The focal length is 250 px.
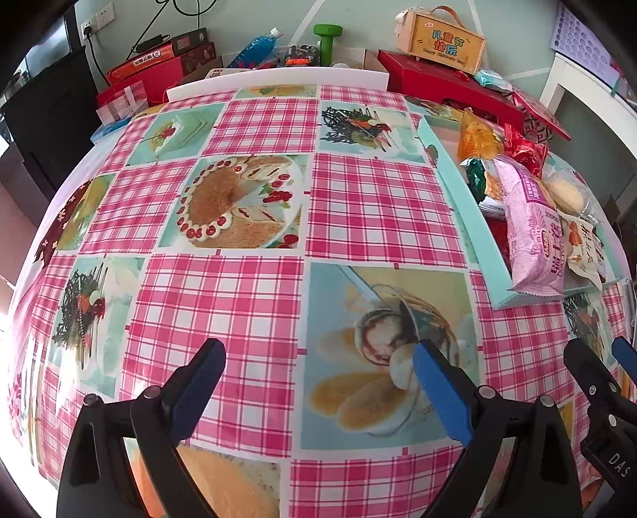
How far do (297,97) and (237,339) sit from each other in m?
0.313

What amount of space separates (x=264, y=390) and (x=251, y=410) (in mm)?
15

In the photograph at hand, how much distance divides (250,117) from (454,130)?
261 mm

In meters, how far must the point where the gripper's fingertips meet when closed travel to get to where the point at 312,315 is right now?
0.018

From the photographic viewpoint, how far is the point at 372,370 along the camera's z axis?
5.17 inches

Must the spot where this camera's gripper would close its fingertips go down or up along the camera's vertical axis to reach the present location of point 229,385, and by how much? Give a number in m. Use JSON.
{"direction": "down", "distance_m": 0.030}

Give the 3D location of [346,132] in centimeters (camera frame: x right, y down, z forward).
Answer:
(3.3, -16.2, 24.7)

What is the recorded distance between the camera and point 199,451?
10.3cm

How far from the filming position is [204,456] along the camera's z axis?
0.102 m

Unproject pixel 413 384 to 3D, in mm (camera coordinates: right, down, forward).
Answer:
(57, 66, 127)

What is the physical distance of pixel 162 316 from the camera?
0.468 feet

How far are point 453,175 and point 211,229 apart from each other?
8.47 inches

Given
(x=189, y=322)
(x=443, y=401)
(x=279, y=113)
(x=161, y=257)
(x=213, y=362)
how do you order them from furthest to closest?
(x=279, y=113) > (x=161, y=257) > (x=189, y=322) > (x=213, y=362) > (x=443, y=401)

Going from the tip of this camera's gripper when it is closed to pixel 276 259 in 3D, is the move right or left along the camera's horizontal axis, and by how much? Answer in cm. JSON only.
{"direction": "left", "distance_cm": 2.7}

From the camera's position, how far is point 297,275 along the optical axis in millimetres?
158

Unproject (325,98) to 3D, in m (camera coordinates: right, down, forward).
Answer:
(0.011, -0.240, 0.273)

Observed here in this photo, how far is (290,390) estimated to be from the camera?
0.125 m

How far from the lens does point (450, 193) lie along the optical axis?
20.0 cm

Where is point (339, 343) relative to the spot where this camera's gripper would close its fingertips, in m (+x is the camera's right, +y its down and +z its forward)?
(0.013, 0.006, 0.008)

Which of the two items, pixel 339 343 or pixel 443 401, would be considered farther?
pixel 339 343

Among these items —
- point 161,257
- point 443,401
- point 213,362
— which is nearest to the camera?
point 443,401

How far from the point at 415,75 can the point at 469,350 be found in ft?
1.576

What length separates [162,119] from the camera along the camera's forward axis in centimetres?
25.7

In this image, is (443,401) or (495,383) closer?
(443,401)

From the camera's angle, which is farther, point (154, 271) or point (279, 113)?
point (279, 113)

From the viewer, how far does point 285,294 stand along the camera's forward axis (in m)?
0.152

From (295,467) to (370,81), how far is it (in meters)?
0.487
